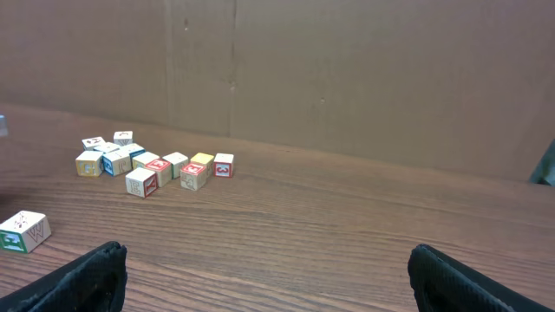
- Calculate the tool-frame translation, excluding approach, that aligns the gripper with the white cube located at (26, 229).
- left 26.1 cm, down 12.1 cm
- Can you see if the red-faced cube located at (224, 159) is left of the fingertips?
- yes
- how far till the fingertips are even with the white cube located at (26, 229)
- around 15.9 cm
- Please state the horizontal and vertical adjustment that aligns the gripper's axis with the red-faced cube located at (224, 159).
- left 8.8 cm, down 13.3 cm
